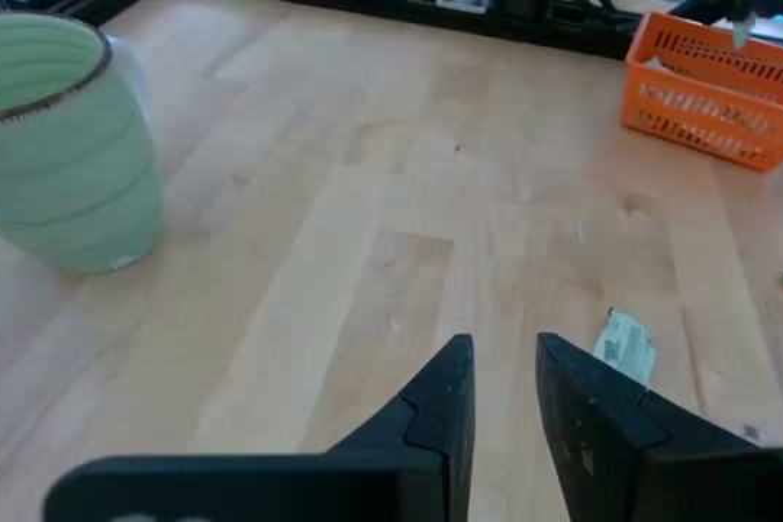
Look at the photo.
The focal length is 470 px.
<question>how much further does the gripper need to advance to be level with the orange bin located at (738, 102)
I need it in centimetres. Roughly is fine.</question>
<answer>about 26 centimetres</answer>
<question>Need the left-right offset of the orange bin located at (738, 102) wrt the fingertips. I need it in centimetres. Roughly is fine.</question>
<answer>right 19 centimetres</answer>
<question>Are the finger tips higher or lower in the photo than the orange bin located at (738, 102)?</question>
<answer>lower</answer>
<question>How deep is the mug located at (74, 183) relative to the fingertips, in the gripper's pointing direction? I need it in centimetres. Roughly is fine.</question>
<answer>about 10 centimetres</answer>
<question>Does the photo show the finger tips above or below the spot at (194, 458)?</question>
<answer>above</answer>
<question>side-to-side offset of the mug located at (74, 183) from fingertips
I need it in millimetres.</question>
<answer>left 174 millimetres</answer>
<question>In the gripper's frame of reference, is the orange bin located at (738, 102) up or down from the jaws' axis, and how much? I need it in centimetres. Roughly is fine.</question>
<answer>up 5 centimetres</answer>
